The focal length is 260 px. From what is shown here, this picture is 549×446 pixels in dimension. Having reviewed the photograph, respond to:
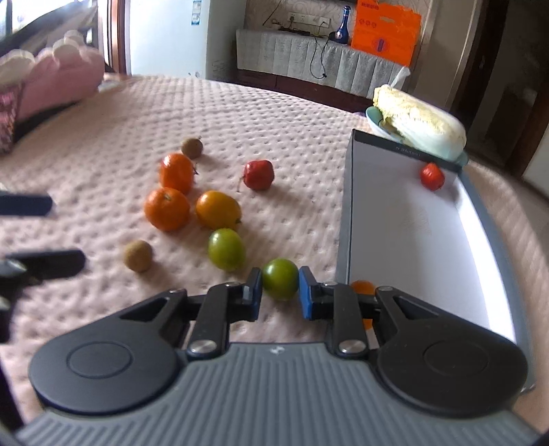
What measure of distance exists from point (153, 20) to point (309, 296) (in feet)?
7.226

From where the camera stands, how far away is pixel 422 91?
162.2 centimetres

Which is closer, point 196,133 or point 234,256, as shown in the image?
point 234,256

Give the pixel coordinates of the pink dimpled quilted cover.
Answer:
(103, 137)

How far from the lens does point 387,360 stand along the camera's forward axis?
48mm

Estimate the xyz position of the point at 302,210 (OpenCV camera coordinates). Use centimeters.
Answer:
(2.3, -0.1, 24.7)

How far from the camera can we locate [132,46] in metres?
1.564

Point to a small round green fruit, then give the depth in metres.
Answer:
(280, 279), 0.143 metres

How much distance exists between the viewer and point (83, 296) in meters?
0.145

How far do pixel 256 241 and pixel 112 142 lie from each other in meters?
0.268

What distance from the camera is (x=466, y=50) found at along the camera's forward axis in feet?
4.055

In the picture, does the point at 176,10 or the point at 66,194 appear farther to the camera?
the point at 176,10

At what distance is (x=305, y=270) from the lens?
0.132 meters

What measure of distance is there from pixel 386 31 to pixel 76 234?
1.741 meters

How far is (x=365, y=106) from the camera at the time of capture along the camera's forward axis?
1.570m

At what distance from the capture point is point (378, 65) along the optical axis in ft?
4.384

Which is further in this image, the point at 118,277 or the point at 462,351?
the point at 118,277

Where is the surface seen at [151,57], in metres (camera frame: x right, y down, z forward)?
(-1.031, -1.253, 1.600)

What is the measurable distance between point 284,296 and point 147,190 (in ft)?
0.593
